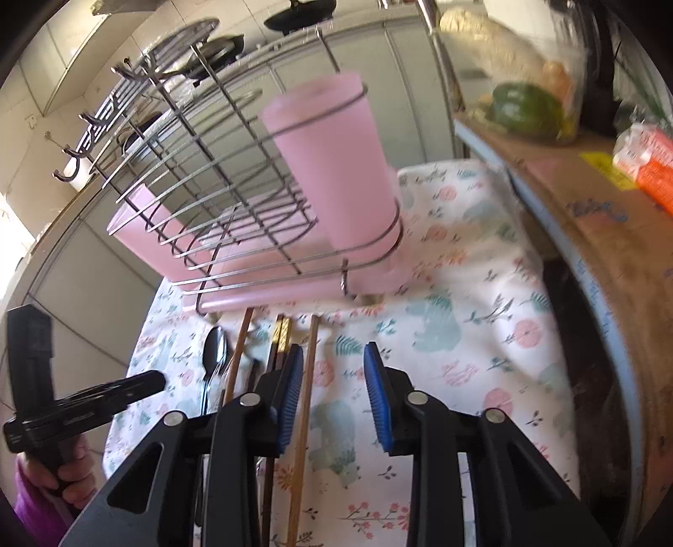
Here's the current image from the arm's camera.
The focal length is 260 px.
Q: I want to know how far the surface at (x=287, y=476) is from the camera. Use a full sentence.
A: Measured from the camera, the surface at (x=287, y=476) is 15.3 centimeters away.
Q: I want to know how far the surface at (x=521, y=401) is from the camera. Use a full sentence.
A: Measured from the camera, the surface at (x=521, y=401) is 11.9 centimeters away.
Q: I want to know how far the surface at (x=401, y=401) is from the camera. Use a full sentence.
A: Measured from the camera, the surface at (x=401, y=401) is 7.8 centimeters away.
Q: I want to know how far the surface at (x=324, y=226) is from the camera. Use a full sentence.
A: Measured from the camera, the surface at (x=324, y=226) is 17.9 centimeters away.
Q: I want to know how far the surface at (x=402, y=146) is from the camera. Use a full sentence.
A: Measured from the camera, the surface at (x=402, y=146) is 84.2 centimeters away.
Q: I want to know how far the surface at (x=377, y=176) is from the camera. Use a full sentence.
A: Measured from the camera, the surface at (x=377, y=176) is 14.3 centimeters away.
